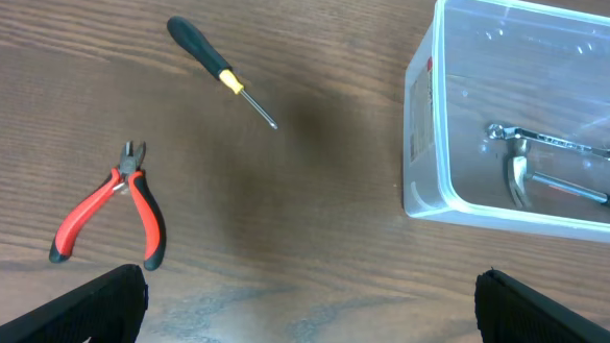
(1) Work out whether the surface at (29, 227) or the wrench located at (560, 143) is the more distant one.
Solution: The wrench located at (560, 143)
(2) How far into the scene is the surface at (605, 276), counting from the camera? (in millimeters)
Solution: 315 millimeters
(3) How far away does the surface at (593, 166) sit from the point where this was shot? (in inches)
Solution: 13.7 inches
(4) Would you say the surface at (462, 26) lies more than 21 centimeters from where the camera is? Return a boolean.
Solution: True
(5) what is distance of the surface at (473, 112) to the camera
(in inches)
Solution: 13.8 inches
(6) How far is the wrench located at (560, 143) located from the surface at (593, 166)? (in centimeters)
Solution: 4.2 centimeters
